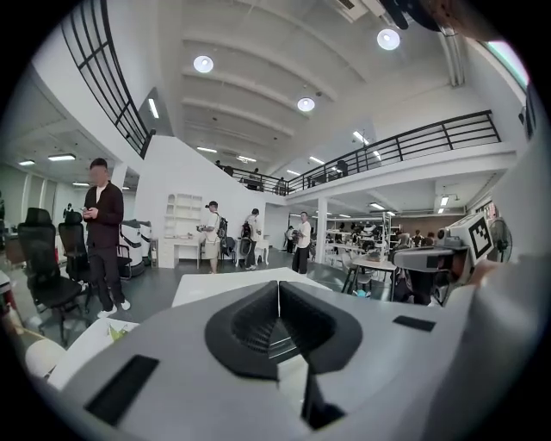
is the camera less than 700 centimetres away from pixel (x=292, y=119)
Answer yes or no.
Yes.
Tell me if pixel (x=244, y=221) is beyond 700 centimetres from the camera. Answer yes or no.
No.
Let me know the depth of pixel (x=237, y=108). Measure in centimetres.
~437.5 centimetres.
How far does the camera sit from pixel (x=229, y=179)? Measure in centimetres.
~366.2 centimetres.
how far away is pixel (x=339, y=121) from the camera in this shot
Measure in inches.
~148.2 inches.
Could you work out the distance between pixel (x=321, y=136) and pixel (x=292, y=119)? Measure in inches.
~64.8 inches.
